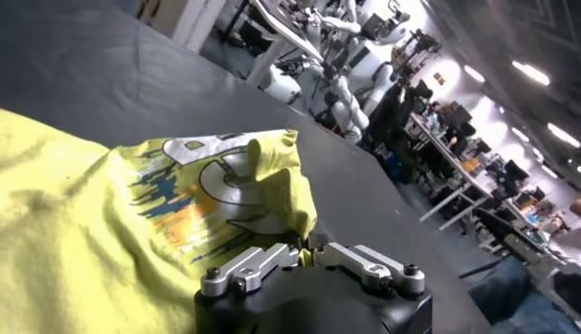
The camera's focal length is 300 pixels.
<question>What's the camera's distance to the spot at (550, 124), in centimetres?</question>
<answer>~536.5 cm</answer>
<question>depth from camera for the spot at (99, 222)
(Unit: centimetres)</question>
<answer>~20.0 cm</answer>
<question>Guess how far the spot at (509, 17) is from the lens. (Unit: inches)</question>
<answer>~196.1 in</answer>
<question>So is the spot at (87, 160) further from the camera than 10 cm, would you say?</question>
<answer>yes</answer>
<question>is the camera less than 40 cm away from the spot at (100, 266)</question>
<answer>yes</answer>
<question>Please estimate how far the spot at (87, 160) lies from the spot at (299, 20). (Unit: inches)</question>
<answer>~103.9 in</answer>
